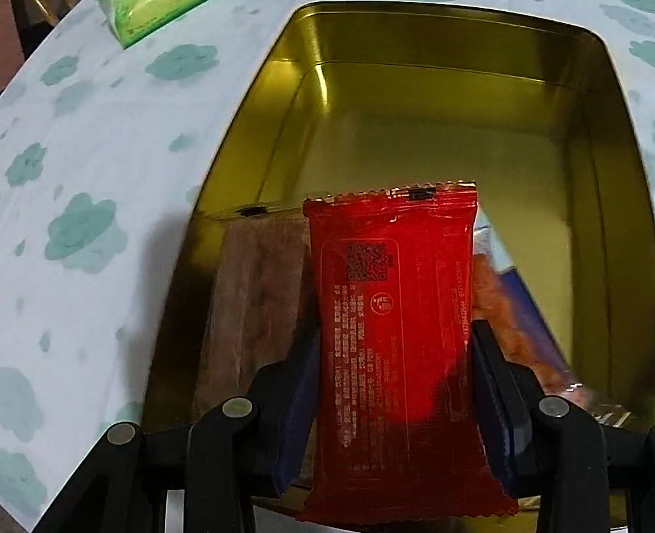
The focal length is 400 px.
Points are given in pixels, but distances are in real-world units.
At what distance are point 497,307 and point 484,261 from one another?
0.018 meters

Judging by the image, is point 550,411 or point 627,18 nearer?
point 550,411

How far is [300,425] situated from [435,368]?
1.58 inches

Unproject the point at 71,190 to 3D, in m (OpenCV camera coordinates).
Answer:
(-0.186, -0.048, 0.244)

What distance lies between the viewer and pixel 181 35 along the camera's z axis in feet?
0.954

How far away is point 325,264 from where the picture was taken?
12.0cm

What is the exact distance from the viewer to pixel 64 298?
211mm

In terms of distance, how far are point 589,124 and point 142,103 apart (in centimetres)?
30.0

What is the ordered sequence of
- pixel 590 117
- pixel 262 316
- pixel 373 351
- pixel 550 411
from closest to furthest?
1. pixel 550 411
2. pixel 373 351
3. pixel 262 316
4. pixel 590 117

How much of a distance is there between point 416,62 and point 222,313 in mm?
182

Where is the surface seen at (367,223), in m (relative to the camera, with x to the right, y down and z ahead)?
(0.012, -0.013, 0.124)

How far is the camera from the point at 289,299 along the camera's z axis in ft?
0.452

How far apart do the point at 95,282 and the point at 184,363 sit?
10.9 centimetres

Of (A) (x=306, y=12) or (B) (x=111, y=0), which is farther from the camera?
(B) (x=111, y=0)

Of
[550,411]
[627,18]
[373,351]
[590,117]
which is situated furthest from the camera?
[627,18]

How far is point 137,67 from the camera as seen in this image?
0.936 ft

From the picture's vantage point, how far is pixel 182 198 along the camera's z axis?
8.63 inches

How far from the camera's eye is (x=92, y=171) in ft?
0.807

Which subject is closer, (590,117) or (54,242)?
(590,117)

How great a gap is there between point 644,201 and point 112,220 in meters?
0.277

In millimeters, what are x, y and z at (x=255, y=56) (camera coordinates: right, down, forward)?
(-57, -146, 258)

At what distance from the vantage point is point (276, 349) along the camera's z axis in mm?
132

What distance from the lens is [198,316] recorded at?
15.2 cm
